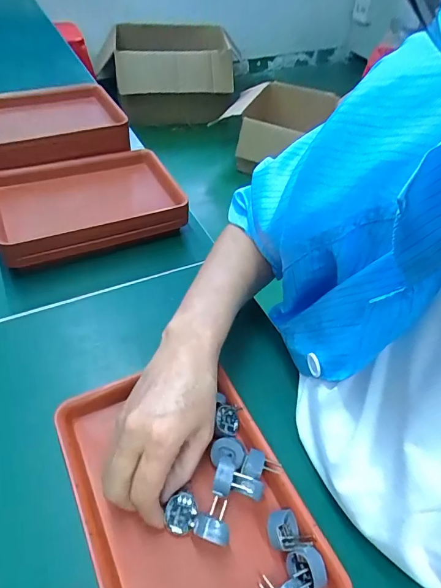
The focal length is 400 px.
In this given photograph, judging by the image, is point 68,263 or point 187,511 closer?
point 187,511

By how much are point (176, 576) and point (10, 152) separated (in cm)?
52.0

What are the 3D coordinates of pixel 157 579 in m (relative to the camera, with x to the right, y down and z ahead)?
(-0.047, 0.213, 0.298)

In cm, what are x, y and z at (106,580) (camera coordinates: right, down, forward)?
(-7.9, 19.8, 27.4)

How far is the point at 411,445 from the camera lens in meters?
0.255

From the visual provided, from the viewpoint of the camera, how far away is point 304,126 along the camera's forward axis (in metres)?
2.141

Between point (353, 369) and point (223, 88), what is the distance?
229.3 cm

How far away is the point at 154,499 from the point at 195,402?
0.073 m

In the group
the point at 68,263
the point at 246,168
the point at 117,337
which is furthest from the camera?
the point at 246,168

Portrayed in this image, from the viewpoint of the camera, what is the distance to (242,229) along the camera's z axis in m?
0.423

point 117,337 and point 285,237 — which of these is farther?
point 117,337

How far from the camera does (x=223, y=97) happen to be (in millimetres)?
2374

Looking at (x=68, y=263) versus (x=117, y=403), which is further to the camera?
(x=68, y=263)

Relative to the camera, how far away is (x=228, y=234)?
434mm

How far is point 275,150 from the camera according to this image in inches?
80.62

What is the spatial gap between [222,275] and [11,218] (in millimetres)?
333

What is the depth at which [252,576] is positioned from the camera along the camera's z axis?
0.302m

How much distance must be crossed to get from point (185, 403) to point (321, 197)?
7.00 inches

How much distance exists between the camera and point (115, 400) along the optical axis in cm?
37.6

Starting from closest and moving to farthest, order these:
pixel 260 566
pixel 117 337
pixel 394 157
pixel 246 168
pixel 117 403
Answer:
1. pixel 394 157
2. pixel 260 566
3. pixel 117 403
4. pixel 117 337
5. pixel 246 168

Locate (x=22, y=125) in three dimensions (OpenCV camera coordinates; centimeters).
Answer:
(-32.2, -27.3, 64.7)

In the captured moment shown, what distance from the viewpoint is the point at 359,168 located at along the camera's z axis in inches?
9.64

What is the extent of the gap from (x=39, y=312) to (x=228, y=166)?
5.634ft
